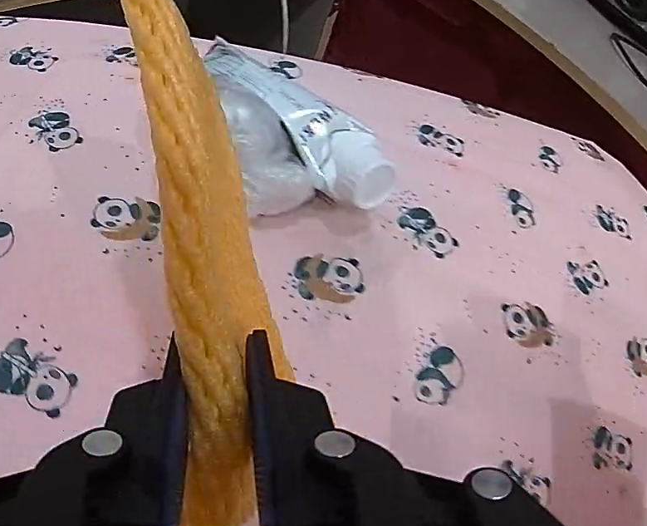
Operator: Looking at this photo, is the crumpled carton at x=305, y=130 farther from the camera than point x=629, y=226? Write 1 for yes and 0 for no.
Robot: 0
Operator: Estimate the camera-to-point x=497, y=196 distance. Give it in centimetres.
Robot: approx. 32.7 centimetres
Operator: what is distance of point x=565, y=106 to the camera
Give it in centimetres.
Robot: approx. 50.9 centimetres
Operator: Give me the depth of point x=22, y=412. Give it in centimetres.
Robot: approx. 16.5 centimetres
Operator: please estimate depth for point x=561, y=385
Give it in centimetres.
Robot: approx. 25.3 centimetres
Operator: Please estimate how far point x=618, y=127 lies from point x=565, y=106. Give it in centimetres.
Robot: approx. 7.3 centimetres
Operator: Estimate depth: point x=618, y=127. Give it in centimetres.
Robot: approx. 45.6 centimetres
